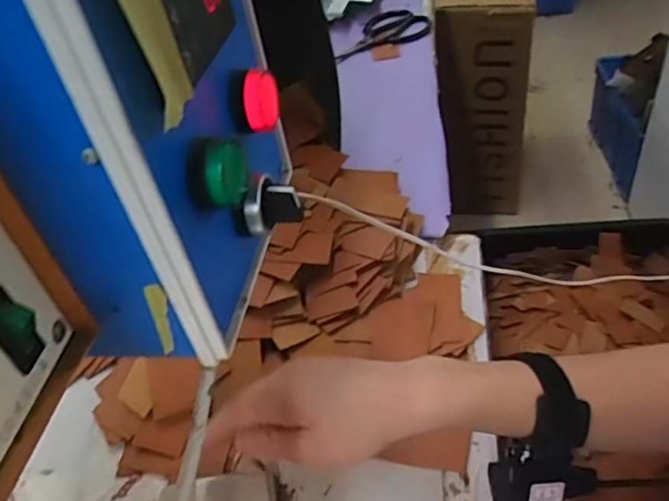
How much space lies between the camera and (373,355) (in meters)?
0.524

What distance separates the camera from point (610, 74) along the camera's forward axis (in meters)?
1.655

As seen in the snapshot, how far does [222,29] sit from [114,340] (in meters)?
0.133

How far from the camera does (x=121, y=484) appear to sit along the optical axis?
492 millimetres

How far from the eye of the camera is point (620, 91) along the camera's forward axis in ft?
5.421

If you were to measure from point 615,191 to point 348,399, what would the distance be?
1550mm

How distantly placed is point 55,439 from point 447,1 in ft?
4.073

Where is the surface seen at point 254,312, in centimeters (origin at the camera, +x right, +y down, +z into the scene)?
(-6.8, 5.3, 53.4)

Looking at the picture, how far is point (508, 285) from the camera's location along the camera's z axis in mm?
1150

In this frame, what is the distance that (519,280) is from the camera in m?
1.156

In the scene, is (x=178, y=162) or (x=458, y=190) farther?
(x=458, y=190)

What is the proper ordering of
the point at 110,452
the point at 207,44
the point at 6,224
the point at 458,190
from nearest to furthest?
the point at 6,224 < the point at 207,44 < the point at 110,452 < the point at 458,190

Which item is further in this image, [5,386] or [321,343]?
[321,343]

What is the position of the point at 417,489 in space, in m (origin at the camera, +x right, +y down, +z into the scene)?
(0.062, 0.175, 0.443)

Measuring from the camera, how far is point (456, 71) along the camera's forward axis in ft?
4.641

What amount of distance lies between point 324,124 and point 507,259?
2.148 ft

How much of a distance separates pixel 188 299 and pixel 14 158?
0.236 feet

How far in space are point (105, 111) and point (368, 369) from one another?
0.269m

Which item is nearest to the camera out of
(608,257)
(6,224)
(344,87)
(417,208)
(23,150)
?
(23,150)

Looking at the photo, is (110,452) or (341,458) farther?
(110,452)

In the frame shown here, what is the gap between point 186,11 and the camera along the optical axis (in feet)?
0.713

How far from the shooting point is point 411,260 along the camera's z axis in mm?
585

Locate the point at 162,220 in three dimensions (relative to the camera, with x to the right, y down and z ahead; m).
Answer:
(-0.055, -0.010, 0.203)
